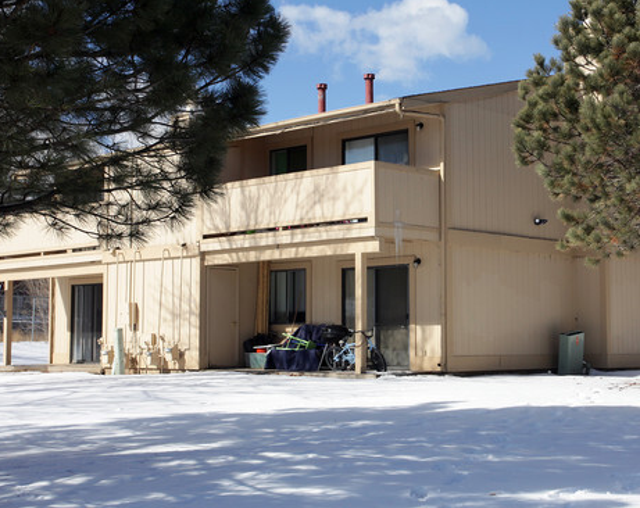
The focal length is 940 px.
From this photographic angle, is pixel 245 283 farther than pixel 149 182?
Yes

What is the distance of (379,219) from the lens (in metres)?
17.5

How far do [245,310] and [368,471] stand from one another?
45.3 feet

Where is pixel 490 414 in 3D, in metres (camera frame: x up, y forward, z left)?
(-1.98, 11.64, -2.11)

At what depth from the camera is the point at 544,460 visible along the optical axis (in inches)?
339

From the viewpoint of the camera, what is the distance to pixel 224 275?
2137 cm

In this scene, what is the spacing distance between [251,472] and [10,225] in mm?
4145

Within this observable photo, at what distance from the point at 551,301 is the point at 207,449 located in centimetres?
1328

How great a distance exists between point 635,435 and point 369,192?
8.48 meters

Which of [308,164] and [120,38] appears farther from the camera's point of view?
[308,164]

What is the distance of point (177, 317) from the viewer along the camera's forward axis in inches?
842

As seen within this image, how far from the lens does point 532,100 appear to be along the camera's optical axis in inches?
702

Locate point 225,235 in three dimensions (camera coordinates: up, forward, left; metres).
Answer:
(0.41, 20.52, 2.04)

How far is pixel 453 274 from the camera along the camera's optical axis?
18.9m

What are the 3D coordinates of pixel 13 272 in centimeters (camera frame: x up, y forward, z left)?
(-49, 2533, 812)

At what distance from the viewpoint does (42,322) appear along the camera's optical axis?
1706 inches

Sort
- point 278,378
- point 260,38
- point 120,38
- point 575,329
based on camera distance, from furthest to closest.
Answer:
point 575,329 > point 278,378 > point 260,38 > point 120,38

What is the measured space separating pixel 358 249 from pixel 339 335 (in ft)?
7.06

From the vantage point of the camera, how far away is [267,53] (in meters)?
9.16

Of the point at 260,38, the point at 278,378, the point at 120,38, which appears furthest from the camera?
the point at 278,378

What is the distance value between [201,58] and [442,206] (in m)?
10.8

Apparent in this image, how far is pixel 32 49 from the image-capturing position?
683cm

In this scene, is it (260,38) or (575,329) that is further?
(575,329)
